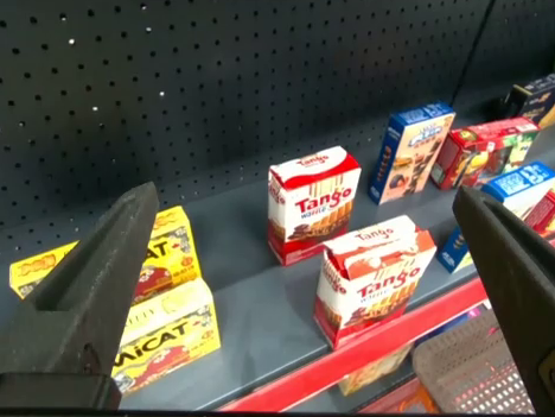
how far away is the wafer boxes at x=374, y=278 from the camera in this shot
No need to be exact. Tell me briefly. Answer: Roughly 347 millimetres.
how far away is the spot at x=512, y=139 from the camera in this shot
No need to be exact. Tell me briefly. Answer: About 562 millimetres.
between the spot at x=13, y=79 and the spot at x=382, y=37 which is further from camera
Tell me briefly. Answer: the spot at x=382, y=37
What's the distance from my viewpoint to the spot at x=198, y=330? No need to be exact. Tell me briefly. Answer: Roughly 374 millimetres from the viewpoint.
